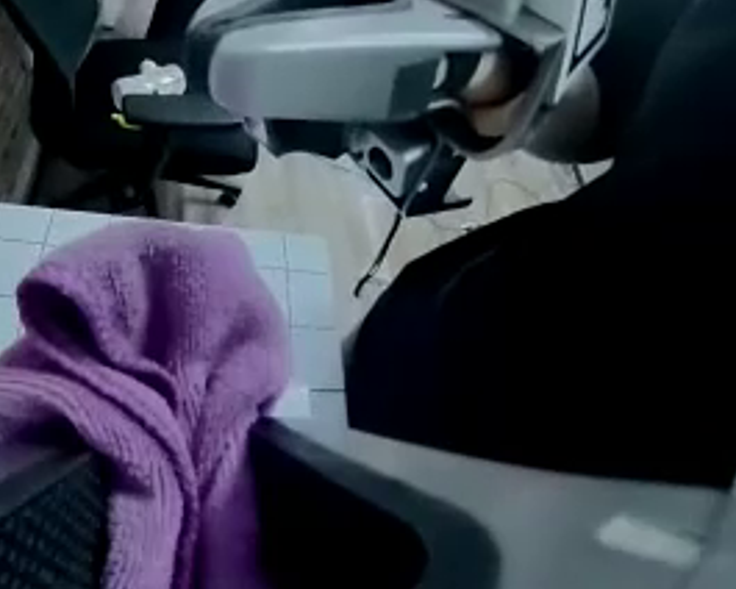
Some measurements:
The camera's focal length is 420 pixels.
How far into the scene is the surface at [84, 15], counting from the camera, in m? The depth is 0.676 metres.
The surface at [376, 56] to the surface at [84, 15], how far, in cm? Close to 101.6 centimetres.
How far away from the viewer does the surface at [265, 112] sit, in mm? About 111 millimetres from the camera.
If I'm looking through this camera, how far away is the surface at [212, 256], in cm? About 10.3 centimetres from the camera.
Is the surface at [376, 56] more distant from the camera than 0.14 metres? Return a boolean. false
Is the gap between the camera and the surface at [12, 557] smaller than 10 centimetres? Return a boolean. true
